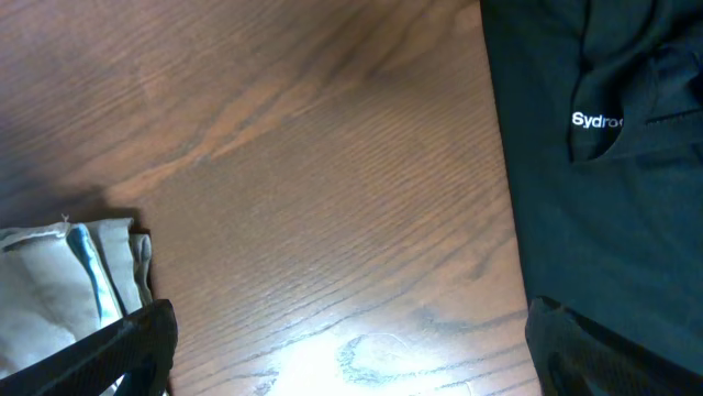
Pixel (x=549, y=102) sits 10.6 inches from the camera.
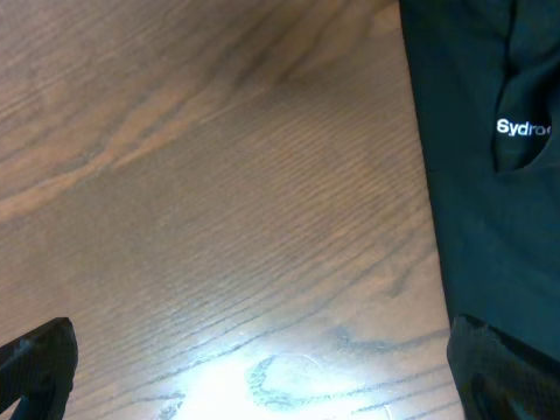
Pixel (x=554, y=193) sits 10.9 inches from the camera.
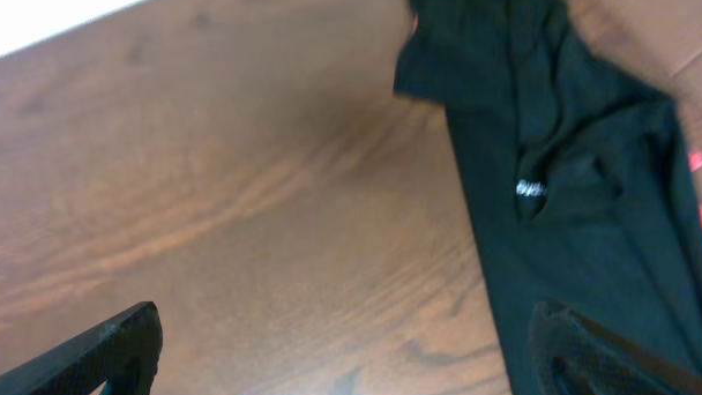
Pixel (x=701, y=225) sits 13.7 inches from the camera.
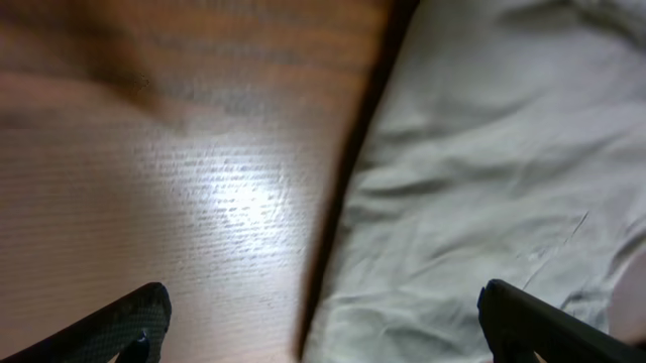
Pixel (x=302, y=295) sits 7.8 inches from the camera.
